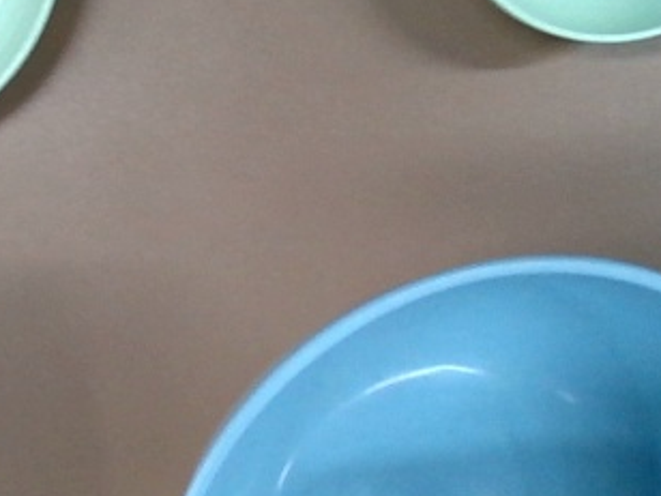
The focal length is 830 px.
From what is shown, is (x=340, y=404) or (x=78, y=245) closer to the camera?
(x=340, y=404)

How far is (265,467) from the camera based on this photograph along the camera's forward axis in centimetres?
18.0

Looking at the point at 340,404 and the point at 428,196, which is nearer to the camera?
the point at 340,404

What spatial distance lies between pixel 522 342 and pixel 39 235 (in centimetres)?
27.9

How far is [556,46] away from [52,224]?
245mm

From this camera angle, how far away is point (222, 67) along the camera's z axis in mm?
386

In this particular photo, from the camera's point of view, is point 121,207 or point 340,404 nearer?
point 340,404

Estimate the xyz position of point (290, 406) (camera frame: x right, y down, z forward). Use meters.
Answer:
(-0.008, 0.034, 0.175)

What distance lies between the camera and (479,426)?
0.618 feet

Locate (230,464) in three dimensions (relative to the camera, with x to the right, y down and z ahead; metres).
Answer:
(-0.021, 0.045, 0.170)

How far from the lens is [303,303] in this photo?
40.1 cm

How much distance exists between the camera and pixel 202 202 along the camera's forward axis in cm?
39.2

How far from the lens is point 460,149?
0.398 m

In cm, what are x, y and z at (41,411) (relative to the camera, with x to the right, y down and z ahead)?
(-14.5, 8.2, 39.9)

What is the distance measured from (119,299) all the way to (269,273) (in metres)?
0.074

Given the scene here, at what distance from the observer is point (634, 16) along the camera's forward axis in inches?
14.22

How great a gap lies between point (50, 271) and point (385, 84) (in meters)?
0.180

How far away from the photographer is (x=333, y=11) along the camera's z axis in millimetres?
386

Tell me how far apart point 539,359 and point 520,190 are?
0.232 meters

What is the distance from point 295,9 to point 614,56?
0.473 feet

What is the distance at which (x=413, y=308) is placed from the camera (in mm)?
166
